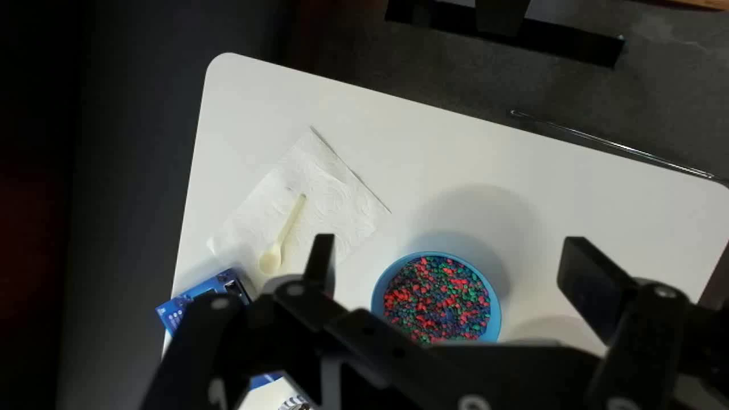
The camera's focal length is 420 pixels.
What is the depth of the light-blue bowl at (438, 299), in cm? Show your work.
True size ≈ 17.0 cm
Opposite edges: (371, 299), (496, 295)
Apparent size = √((496 - 371)² + (299 - 295)²) = 125 px
Distance from the camera = focal length · true size / apparent size = 420 · 17.0 / 125 = 57.1 cm
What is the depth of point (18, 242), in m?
1.001
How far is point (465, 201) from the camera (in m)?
0.594
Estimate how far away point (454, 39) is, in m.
1.235
